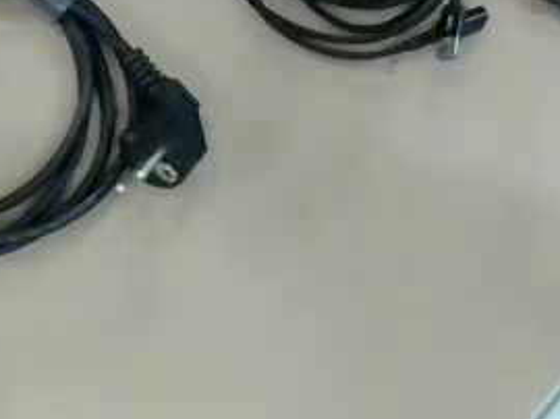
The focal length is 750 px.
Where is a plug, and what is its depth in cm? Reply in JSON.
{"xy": [164, 146], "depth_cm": 33.3}
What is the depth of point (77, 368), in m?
0.35
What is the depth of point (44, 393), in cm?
34.8
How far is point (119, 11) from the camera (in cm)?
35.3
